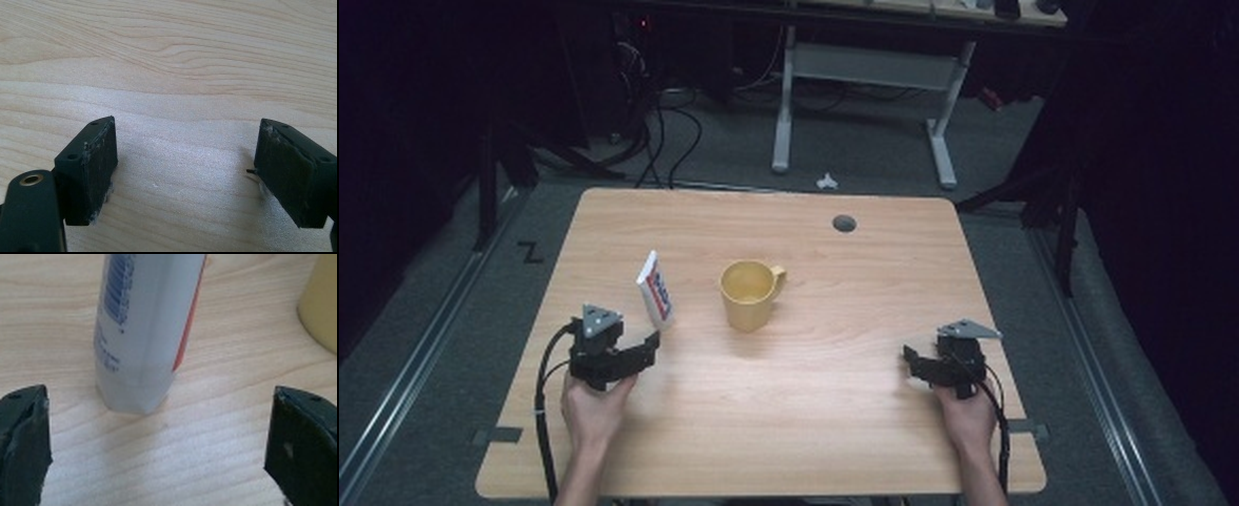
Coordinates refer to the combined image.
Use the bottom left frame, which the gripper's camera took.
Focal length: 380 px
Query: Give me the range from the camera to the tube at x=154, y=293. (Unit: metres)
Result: I'd say 0.125 m.
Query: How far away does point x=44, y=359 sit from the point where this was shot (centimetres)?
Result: Roughly 18.7 cm from the viewpoint.
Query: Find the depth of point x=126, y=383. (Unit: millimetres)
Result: Approximately 156 mm.
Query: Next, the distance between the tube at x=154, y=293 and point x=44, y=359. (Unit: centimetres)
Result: That's roughly 8.6 cm.
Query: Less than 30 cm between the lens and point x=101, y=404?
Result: yes
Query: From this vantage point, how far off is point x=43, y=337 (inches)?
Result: 7.7 in.
